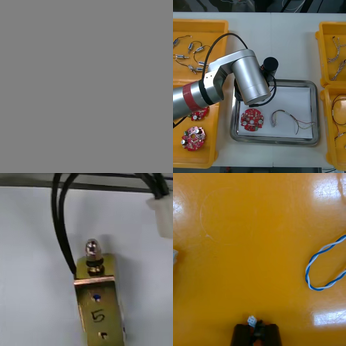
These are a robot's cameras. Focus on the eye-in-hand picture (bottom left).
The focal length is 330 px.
Operator: Looking at this photo, what's the depth of the spot at column 159, row 342?
a: 5 inches b: 18 inches c: 10 inches d: 3 inches
Robot: a
Operator: Judging from the image, how far is the spot at column 30, row 312 from the spot at column 159, row 342?
a: 4 inches b: 2 inches
Robot: b
Operator: How far back from the lens is the spot at column 35, row 231?
a: 5 inches b: 9 inches
Robot: a
